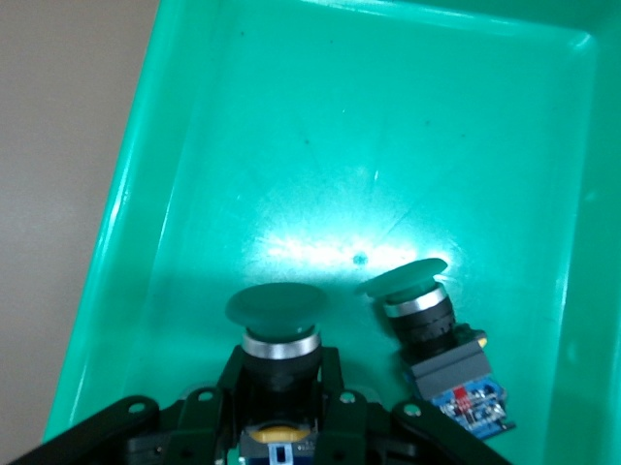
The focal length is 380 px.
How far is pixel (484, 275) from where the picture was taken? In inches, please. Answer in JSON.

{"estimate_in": 7.6}

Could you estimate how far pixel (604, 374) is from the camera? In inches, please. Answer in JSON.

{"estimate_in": 6.6}

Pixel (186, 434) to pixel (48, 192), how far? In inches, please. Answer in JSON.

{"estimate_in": 7.1}

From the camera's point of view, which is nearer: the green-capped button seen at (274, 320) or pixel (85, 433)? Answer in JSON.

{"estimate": "pixel (85, 433)"}

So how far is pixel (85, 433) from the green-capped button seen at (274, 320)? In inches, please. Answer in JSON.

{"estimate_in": 2.4}

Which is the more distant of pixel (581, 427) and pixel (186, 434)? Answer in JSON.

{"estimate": "pixel (581, 427)"}

